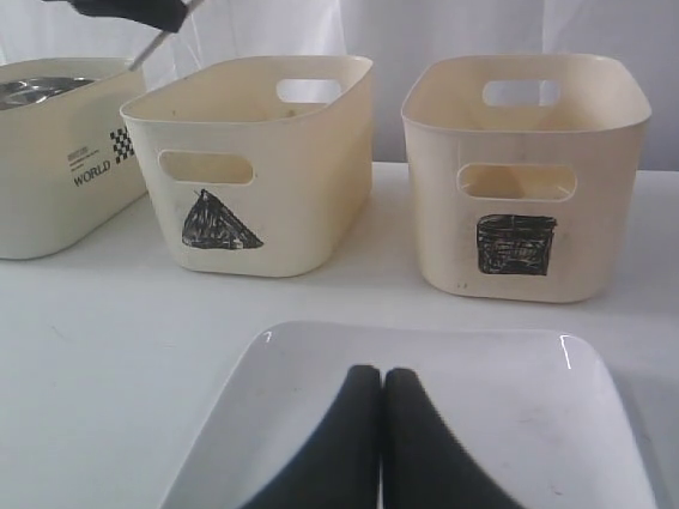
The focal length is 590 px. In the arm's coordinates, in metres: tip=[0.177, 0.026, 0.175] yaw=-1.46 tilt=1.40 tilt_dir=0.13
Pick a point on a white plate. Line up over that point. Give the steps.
White plate: at (504, 381)
Spot straight below the gripper: below the image
Offset right in the image ≈ 0.064 m
Offset up in the image ≈ 0.195 m
Image right, in the arm's axes = (cos(yaw), sin(yaw)) = (cos(-1.46), sin(-1.46)) = (0.111, -0.994)
Image up, in the arm's axes = (-sin(yaw), cos(yaw)) = (0.994, 0.111)
Move = offset right × image right + offset up × image up = 0.064 × (0.111, -0.994) + 0.195 × (0.994, 0.111) = (0.201, -0.042) m
Goal = tip + move = (0.177, 0.026) + (0.201, -0.042) = (0.378, -0.016) m
Length of the move = √(0.201² + (-0.042)²) = 0.205 m
Lined up already (within 0.02 m)? 0.205 ≥ 0.02, so no
